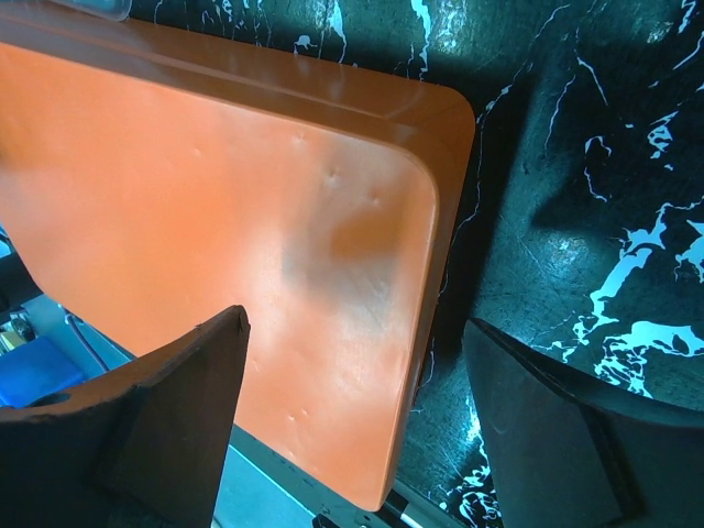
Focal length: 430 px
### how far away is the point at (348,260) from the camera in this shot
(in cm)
14.0 centimetres.

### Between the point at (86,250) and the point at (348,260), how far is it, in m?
0.186 metres.

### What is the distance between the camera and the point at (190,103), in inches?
5.6 inches.

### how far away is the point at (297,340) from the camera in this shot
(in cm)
17.7 centimetres.

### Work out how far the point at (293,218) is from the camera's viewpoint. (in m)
0.144 metres.

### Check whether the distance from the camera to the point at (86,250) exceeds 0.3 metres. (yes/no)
No.

